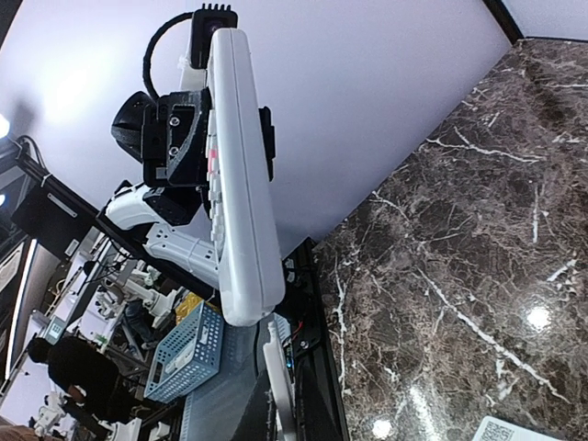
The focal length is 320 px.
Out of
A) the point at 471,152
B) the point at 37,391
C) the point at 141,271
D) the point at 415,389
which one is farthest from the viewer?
the point at 37,391

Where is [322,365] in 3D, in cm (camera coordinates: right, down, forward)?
(5.8, 22.3, 45.3)

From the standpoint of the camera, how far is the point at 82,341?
7.278ft

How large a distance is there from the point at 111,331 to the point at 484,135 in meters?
3.757

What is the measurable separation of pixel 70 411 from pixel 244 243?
101.9cm

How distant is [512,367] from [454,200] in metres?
0.275

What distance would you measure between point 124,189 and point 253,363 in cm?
41.8

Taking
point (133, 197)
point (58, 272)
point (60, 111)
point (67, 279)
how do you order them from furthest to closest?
point (58, 272), point (67, 279), point (60, 111), point (133, 197)

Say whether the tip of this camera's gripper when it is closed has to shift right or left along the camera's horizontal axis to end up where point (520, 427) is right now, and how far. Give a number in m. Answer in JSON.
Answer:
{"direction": "right", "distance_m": 0.199}

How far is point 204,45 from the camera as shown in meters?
0.215

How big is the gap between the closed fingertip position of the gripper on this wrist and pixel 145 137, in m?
0.200

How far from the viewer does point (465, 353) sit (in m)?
0.287

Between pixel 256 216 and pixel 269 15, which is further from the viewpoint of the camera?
pixel 269 15

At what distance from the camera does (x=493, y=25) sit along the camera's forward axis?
51.9 centimetres

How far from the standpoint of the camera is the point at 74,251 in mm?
775

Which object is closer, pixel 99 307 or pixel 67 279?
pixel 99 307

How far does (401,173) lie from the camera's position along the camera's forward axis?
0.599m

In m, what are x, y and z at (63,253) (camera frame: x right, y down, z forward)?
(-0.643, 0.092, 0.757)

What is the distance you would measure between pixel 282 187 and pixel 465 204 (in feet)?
1.272

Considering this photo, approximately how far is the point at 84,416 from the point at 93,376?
1785 millimetres

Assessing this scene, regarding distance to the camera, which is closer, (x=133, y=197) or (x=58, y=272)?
(x=133, y=197)

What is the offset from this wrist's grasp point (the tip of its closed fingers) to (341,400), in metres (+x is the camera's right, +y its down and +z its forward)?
(0.076, 0.193, 0.287)

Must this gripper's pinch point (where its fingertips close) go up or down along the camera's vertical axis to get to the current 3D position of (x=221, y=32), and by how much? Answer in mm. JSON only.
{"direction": "up", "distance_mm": 139}

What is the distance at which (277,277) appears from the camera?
0.285 ft

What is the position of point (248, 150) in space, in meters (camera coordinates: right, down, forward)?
(-0.012, -0.023, 0.100)

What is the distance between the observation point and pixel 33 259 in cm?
394.5

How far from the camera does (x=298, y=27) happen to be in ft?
1.745
